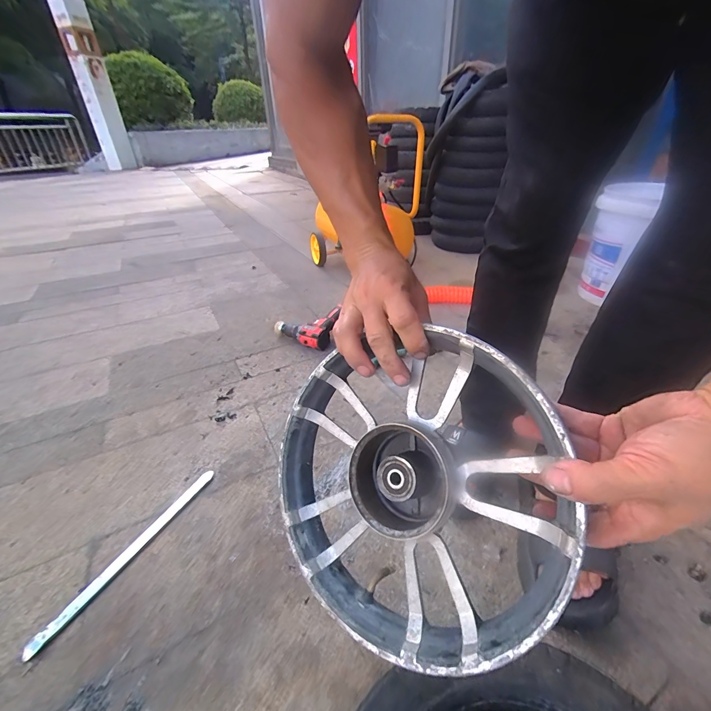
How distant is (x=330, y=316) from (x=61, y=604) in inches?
29.66

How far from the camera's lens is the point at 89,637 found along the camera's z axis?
0.425 metres

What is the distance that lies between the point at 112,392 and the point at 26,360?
32.1 cm

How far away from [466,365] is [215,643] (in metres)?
0.447

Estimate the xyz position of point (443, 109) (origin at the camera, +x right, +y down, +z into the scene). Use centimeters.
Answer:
(33.9, -94.4, 132.5)

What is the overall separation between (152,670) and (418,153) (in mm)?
1255

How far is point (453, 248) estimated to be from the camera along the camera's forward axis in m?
1.665

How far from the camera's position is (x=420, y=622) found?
0.278m

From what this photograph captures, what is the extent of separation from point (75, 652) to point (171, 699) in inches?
5.41

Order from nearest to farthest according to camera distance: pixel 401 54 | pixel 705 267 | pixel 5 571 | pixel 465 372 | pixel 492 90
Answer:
pixel 465 372
pixel 705 267
pixel 5 571
pixel 492 90
pixel 401 54

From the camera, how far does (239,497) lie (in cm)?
58.5

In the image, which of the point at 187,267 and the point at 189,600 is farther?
the point at 187,267

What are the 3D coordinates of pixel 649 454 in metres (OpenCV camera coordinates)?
(0.169, 0.057, 0.199)

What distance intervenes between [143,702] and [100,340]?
35.39 inches

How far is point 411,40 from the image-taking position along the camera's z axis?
1.865m

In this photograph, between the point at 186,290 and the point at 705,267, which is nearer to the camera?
the point at 705,267

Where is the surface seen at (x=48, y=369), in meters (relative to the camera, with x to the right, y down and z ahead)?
(-0.781, 0.034, 0.886)

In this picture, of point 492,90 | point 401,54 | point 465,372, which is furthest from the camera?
point 401,54

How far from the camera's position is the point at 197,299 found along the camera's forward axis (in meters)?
1.225

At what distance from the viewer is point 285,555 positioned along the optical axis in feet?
1.663

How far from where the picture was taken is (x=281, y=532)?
0.534 metres

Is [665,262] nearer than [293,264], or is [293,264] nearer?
[665,262]

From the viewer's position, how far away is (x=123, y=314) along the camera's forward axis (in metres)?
1.120
